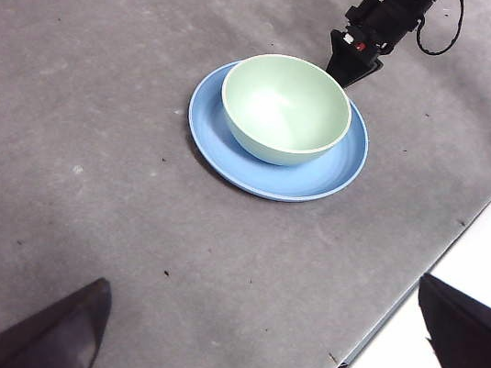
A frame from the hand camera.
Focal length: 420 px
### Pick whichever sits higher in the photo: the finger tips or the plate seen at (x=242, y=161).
the plate seen at (x=242, y=161)

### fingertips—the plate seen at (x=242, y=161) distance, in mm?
319

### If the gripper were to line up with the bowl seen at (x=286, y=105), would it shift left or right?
right

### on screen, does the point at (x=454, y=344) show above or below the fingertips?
below

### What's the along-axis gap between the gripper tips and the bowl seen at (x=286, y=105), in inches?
15.0

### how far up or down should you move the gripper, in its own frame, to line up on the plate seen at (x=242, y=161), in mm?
56 down

